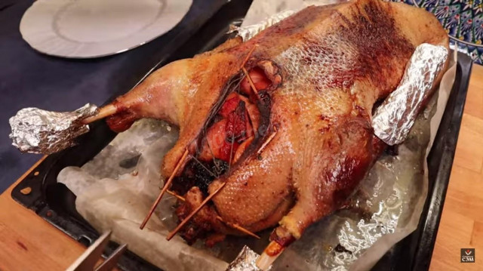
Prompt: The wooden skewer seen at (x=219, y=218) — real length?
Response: 9.1 centimeters

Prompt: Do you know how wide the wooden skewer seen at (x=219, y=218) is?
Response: 0.3 centimeters

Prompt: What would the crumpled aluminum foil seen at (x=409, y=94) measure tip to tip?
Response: 10.8 centimeters

